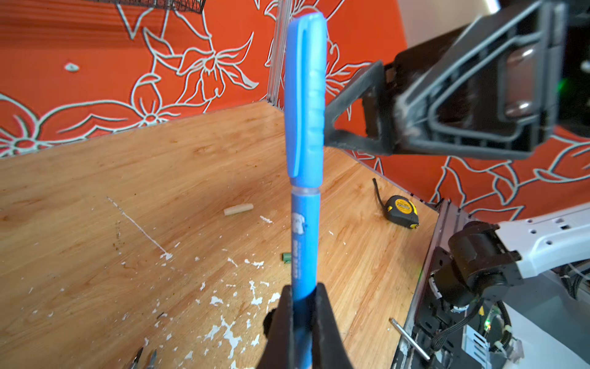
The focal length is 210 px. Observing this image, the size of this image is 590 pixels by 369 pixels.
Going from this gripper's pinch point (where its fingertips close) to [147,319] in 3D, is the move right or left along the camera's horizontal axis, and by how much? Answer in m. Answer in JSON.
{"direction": "left", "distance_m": 0.200}

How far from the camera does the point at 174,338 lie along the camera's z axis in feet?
0.87

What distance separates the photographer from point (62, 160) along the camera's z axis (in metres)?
0.42

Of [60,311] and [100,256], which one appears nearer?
[60,311]

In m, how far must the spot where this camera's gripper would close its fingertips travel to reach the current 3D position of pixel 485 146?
0.11

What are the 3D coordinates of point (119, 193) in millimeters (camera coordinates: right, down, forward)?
(-344, 30, 393)

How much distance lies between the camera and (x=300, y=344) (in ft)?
0.29

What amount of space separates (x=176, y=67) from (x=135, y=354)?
0.60 m

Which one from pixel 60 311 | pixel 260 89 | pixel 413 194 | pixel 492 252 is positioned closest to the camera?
pixel 60 311

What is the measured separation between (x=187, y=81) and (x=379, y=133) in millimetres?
641

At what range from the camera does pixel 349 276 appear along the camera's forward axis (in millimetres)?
378

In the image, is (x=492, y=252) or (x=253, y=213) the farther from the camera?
(x=253, y=213)

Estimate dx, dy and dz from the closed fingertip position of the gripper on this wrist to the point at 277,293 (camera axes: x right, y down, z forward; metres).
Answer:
(-0.034, 0.122, 0.236)

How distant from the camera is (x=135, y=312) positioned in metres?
0.27

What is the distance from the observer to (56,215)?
0.34 metres

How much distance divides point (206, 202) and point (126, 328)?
211 millimetres

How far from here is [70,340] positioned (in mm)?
243

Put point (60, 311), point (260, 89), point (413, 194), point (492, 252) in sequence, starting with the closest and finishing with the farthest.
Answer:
point (60, 311), point (492, 252), point (413, 194), point (260, 89)

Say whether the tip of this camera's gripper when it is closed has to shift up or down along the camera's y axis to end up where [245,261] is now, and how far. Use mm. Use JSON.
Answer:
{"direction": "down", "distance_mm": 84}

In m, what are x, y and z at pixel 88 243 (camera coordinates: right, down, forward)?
(-0.327, 0.096, 0.320)

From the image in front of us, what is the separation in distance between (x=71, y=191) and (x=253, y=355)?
0.42 meters

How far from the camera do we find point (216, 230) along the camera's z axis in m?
0.38

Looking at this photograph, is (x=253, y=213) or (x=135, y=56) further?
(x=135, y=56)

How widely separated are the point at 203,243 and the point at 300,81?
364 millimetres

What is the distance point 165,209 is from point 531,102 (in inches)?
18.70

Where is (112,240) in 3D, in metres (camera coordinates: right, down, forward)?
(-0.300, 0.094, 0.331)

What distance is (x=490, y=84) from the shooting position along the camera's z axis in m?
0.10
